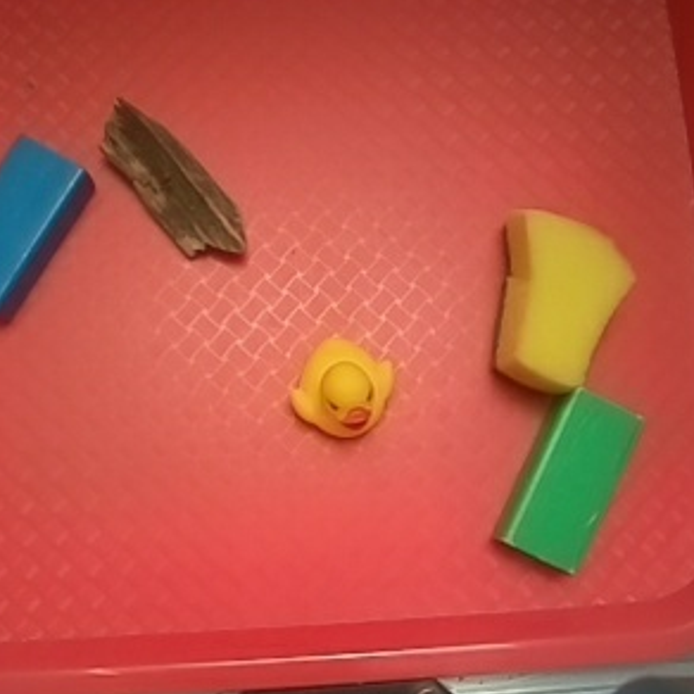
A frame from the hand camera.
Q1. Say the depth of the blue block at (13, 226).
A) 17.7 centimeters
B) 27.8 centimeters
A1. B) 27.8 centimeters

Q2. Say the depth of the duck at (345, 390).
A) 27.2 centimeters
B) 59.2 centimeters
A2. A) 27.2 centimeters

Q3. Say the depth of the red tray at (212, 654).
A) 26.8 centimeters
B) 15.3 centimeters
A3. A) 26.8 centimeters

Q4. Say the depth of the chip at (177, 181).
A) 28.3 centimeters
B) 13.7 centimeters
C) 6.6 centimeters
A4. A) 28.3 centimeters

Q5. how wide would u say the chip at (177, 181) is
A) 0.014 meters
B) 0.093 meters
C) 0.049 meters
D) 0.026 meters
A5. D) 0.026 meters

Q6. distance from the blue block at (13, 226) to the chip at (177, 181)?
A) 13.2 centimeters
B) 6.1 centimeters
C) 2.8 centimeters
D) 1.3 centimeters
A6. B) 6.1 centimeters

